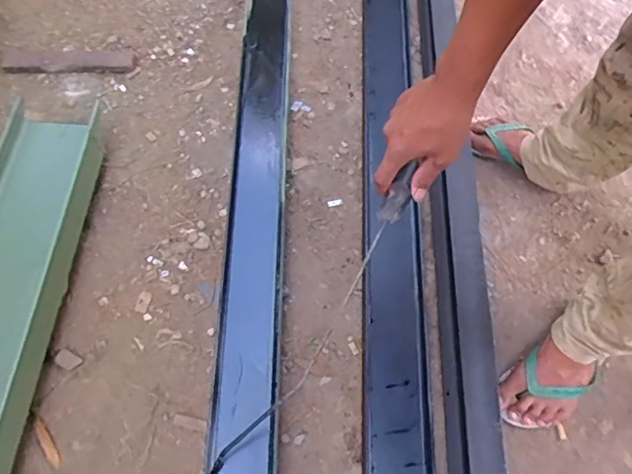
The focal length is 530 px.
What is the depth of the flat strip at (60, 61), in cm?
113.0
